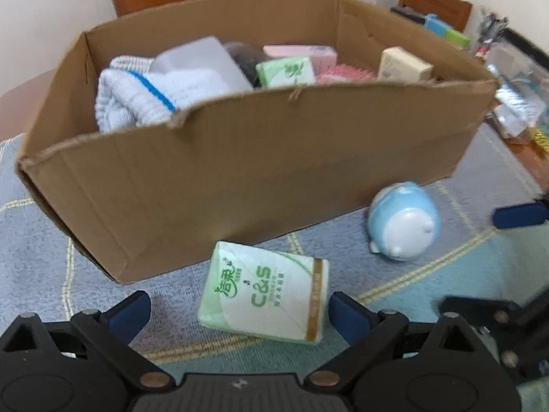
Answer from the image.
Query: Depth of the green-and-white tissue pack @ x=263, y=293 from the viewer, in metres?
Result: ~0.137 metres.
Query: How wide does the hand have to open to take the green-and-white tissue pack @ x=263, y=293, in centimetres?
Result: ~6.1 centimetres.
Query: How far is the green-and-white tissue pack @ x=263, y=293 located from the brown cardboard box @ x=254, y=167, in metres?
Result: ~0.061 metres.
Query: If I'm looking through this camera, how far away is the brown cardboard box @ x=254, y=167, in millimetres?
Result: ~114 millimetres.
